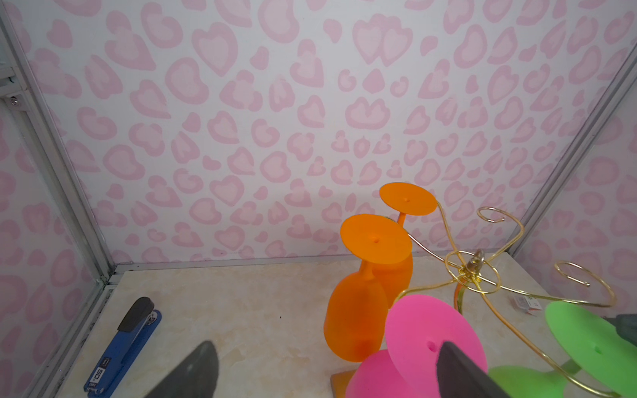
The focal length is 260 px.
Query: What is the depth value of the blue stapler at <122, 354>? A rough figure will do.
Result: 0.43 m
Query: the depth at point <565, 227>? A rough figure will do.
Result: 0.72 m
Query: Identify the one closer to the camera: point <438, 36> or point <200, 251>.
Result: point <438, 36>
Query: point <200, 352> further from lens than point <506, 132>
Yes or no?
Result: no
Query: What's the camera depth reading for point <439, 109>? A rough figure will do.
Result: 0.58 m
